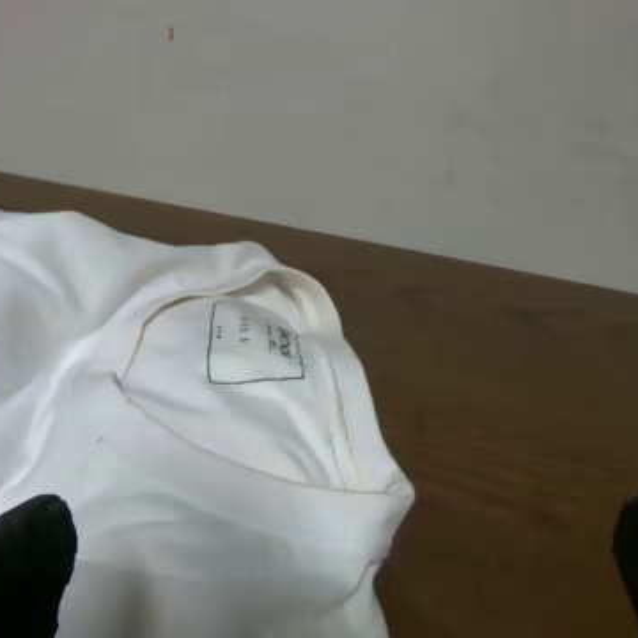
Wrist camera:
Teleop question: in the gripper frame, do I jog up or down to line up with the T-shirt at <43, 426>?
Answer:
down
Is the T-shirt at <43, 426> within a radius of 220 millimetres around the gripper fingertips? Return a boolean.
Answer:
true
